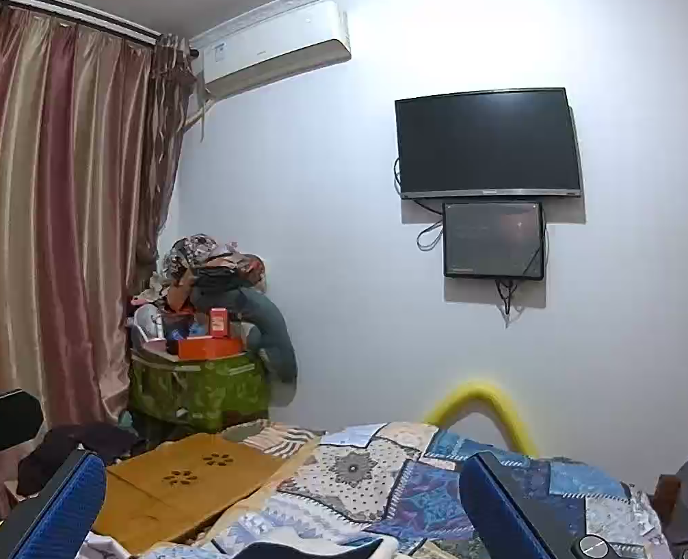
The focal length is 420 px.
Let me know whether the surface at (335, 139) is farther from the camera than 3.9m. Answer: No
Check the photo: how much farther is the surface at (305, 13) than the surface at (494, 74)? Report lengths in m. Answer: 0.24m
How far apart are the surface at (197, 557) and the surface at (580, 55) in real space, point to point? Report lengths in m. Answer: 2.05m
which one is more distant the surface at (580, 55) or the surface at (197, 557) Answer: The surface at (580, 55)
How much is the distance from the surface at (438, 130) to the surface at (494, 74)? Report lengths in m. Answer: 0.38m
